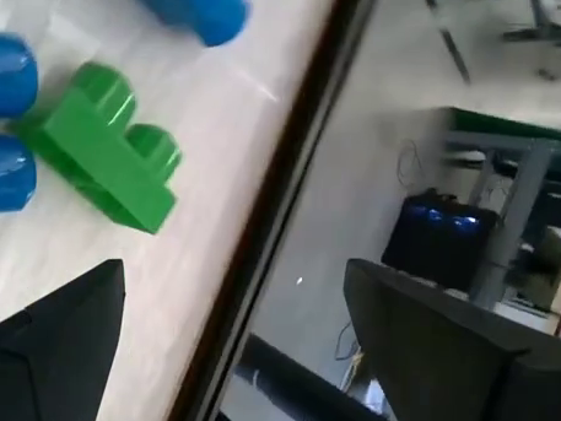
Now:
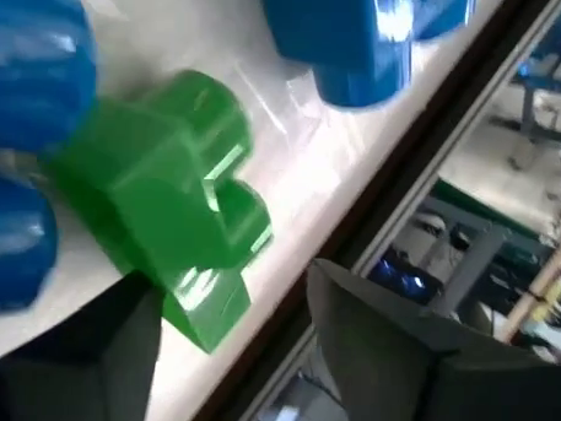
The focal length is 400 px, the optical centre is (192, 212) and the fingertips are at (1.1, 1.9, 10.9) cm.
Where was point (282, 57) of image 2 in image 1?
[166, 25]
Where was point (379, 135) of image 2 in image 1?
[284, 67]
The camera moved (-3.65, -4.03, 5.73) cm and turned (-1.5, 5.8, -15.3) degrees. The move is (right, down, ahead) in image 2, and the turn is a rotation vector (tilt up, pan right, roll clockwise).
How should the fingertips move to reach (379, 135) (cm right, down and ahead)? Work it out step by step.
Match in image 1: (284, 67)
Lens distortion: small
With the camera's turn undone = (284, 67) rotated by (1.5, -5.8, 15.3) degrees = (279, 82)
Shift in x = 279 - 379 = -100 px
Pixels from centre = 279 - 192 = 87 px
Depth = (focal length * move right - pixels from centre * move ahead) / shift = (400 * (-3.65) - 87 * 5.73) / (-100) = (-1460 - 498.51) / (-100) = -1958.51 / (-100) = 19.6 cm
Right of the camera = (x - centre x) * depth / focal length = (379 - 192) * 19.6 / 400 = 9.2 cm
Down from the camera = (y - centre y) * depth / focal length = (135 - 212) * 19.6 / 400 = -3.8 cm
Offset = (right, down, depth) - fingertips = (9.2, -3.8, 19.6) - (1.1, 1.9, 10.9) = (8.1, -5.7, 8.7) cm
Between the fingers? no
